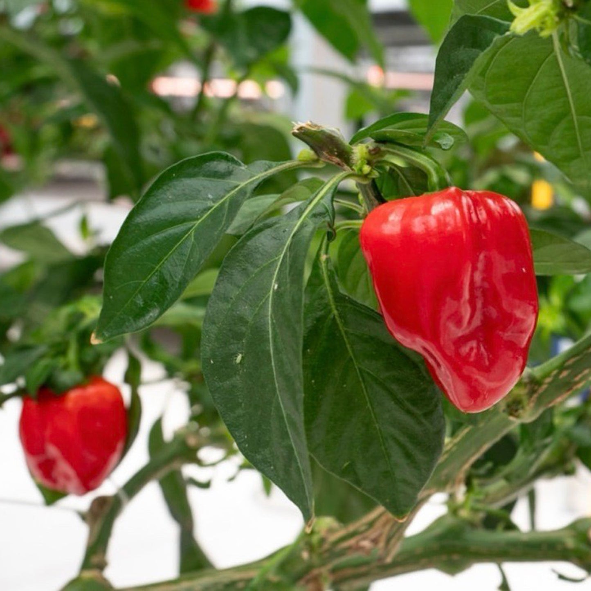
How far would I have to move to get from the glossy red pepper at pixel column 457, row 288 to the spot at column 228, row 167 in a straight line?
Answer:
Around 3 inches.
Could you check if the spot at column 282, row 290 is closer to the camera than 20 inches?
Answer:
Yes.
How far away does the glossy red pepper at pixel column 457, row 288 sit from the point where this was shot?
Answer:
Around 13 inches.
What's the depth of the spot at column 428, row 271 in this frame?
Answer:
Around 13 inches.
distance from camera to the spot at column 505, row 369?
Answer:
Around 13 inches.
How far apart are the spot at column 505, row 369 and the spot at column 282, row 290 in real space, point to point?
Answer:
Around 2 inches.
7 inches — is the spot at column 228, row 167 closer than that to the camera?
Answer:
No.
